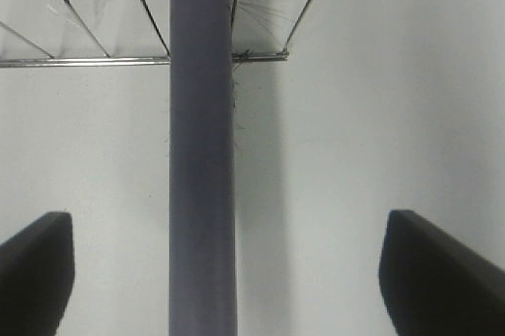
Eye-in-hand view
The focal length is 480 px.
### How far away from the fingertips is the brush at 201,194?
~8.7 cm

